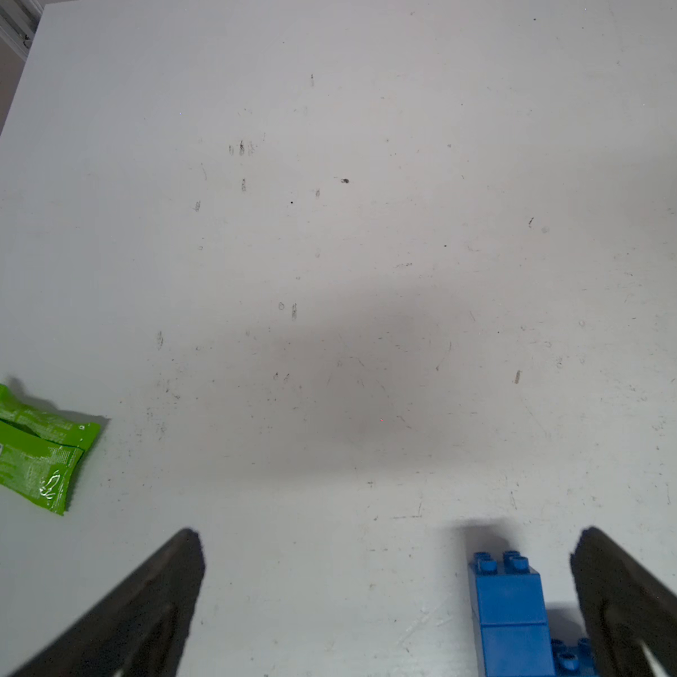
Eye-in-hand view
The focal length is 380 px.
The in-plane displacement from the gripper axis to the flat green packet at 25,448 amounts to 22.6cm left and 8.2cm down.
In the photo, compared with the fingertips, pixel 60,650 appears lower.
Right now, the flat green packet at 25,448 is 26.9cm from the gripper tips.
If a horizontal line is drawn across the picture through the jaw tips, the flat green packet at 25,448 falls above it.
